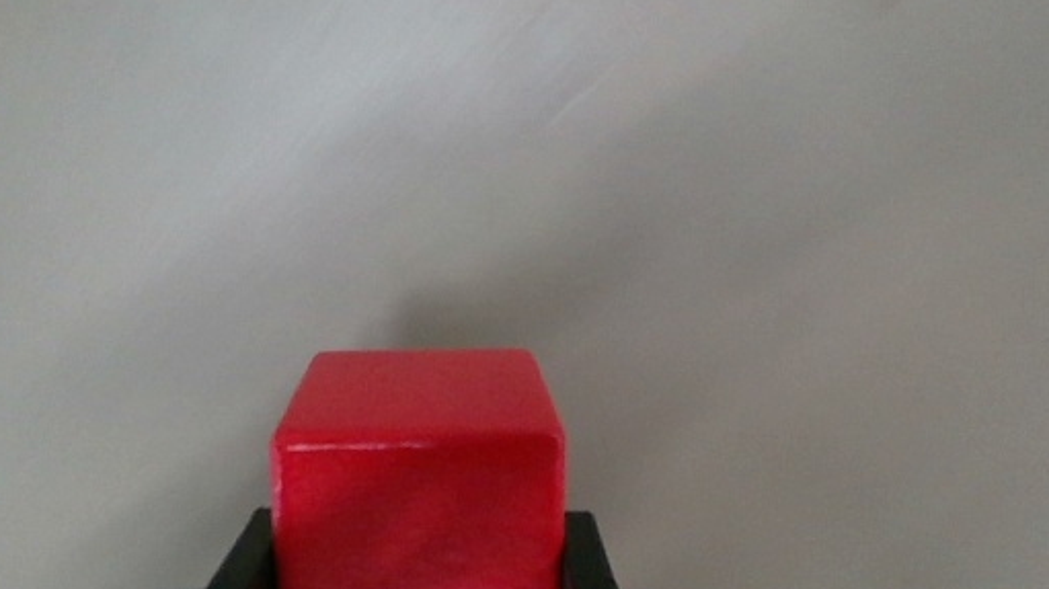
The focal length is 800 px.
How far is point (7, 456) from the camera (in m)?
0.256
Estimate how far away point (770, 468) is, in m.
0.287
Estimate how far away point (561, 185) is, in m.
0.266
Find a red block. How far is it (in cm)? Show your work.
Location: (417, 462)
Edges: (273, 522), (563, 513)
Span in pixels = √((563 - 273)² + (522 - 513)²) = 290 px
Physical span ≈ 5.0 cm
Depth = focal length × physical span / span in pixels = 800 × 5.0 / 290 = 13.8 cm
